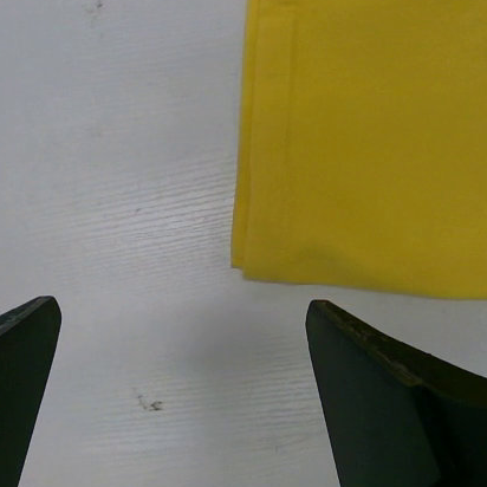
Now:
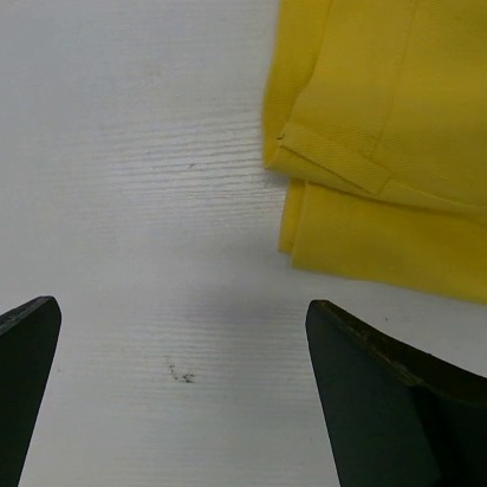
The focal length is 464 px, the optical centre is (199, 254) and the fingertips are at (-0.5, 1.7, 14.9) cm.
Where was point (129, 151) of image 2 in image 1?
[80, 205]
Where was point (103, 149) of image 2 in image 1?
[57, 205]
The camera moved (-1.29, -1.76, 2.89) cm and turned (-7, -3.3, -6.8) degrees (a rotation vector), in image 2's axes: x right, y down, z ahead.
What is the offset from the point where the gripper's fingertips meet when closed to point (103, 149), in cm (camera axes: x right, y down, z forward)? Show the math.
In image 1: (57, 205)
Lens distortion: small
With the camera's turn undone = (57, 205) rotated by (7, 3.3, 6.8) degrees = (93, 133)
Disparity in y = 133 - 149 = -16 px
Pixels from centre = 133 - 254 = -121 px
Depth = (focal length * move down - pixels from centre * move ahead) / disparity = (464 * (-1.76) - (-121) * 2.89) / (-16) = (-816.64 - (-349.69)) / (-16) = -466.95 / (-16) = 29.2 cm
Right of the camera = (x - centre x) * depth / focal length = (103 - 199) * 29.2 / 464 = -6.0 cm
Down from the camera = (y - centre y) * depth / focal length = (149 - 254) * 29.2 / 464 = -6.6 cm
Offset = (right, down, depth) - fingertips = (-6.0, -6.6, 29.2) - (-0.5, 1.7, 14.9) = (-5.5, -8.3, 14.3) cm
Between the fingers? no
